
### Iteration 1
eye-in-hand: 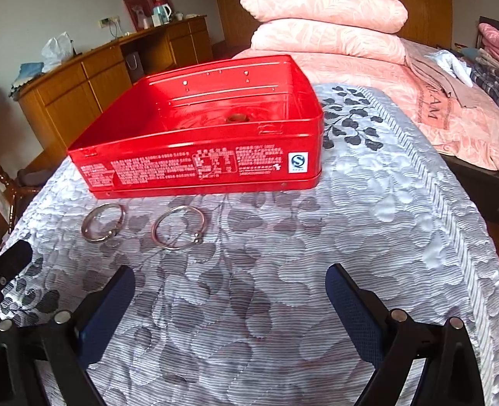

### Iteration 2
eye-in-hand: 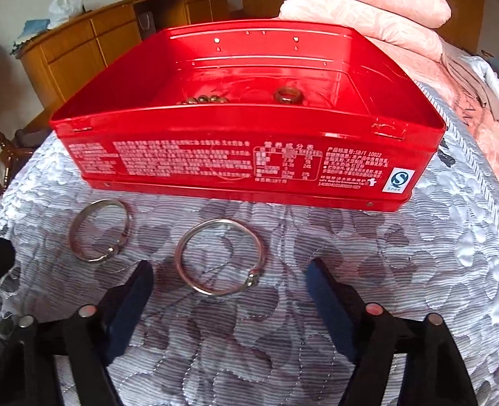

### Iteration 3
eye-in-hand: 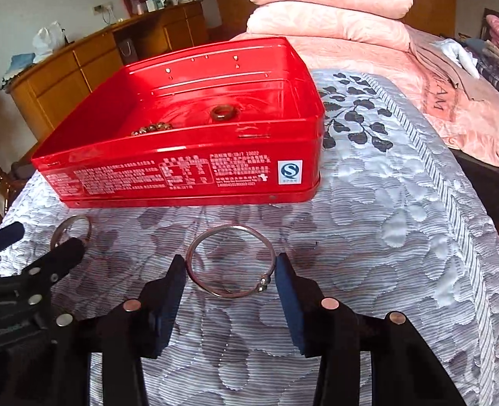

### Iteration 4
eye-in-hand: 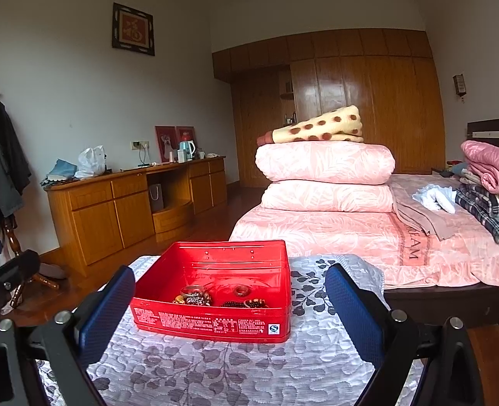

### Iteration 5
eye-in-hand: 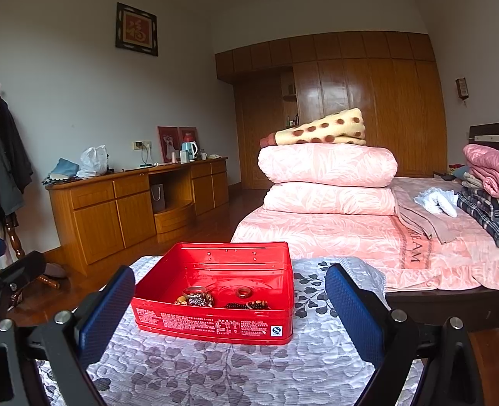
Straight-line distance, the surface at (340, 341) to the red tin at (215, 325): 18.3 cm.
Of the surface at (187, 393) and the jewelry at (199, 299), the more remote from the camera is the jewelry at (199, 299).
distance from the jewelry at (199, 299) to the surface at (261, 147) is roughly 92.0 cm
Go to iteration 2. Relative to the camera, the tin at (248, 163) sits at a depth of 12.2 cm.
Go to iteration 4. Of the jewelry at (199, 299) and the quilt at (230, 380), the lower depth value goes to the quilt.
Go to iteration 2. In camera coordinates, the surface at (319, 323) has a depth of 10.3 cm.
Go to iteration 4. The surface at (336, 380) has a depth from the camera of 21.4 cm.
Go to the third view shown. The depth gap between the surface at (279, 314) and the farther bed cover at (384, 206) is 3.7 cm.
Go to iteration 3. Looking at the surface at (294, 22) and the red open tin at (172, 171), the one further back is the surface at (294, 22).
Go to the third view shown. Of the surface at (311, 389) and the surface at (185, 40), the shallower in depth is the surface at (311, 389).
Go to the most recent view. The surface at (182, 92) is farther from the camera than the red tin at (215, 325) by 267.8 cm.
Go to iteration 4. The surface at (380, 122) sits 291.7 cm from the camera.
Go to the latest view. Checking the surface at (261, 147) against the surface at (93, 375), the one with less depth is the surface at (93, 375).
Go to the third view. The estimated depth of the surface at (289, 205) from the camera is 16.9 cm.
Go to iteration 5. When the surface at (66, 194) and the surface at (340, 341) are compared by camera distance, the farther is the surface at (66, 194).
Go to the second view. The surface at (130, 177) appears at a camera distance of 14.5 cm.
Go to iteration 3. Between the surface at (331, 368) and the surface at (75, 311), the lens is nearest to the surface at (331, 368).
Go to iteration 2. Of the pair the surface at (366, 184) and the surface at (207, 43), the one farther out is the surface at (207, 43).
